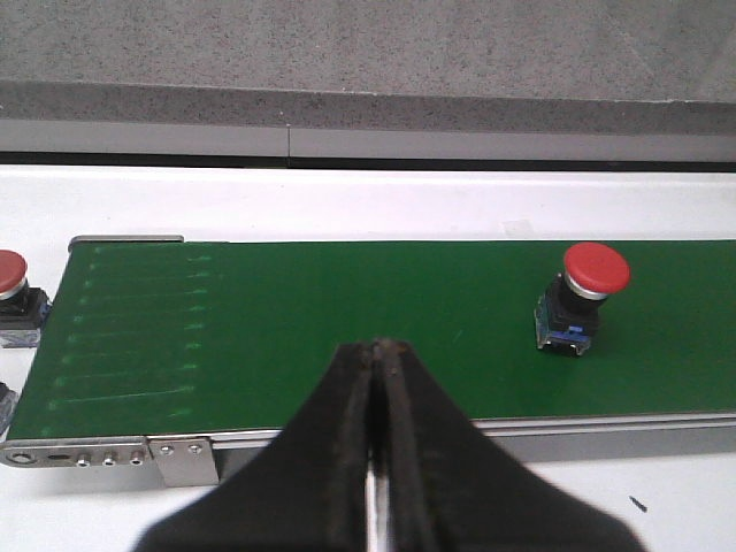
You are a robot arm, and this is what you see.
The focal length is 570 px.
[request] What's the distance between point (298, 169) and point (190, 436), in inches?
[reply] 12.9
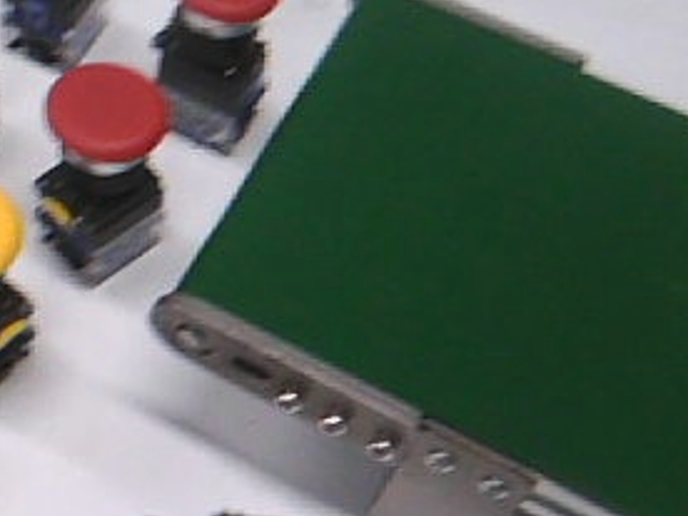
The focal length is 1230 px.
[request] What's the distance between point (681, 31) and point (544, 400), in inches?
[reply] 9.9
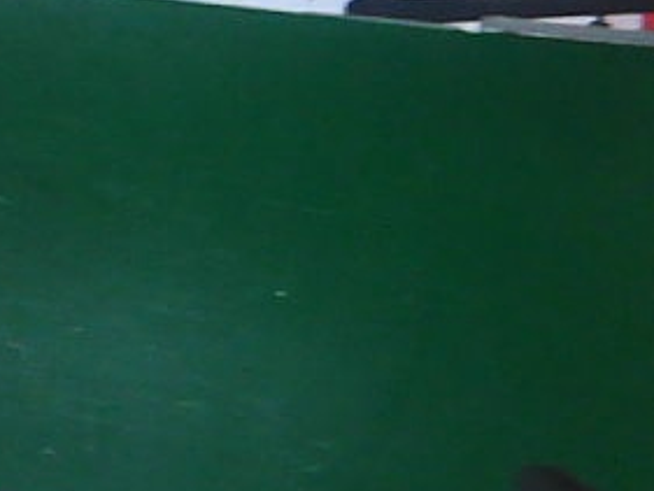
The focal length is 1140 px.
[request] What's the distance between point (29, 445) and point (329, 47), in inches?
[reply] 5.4
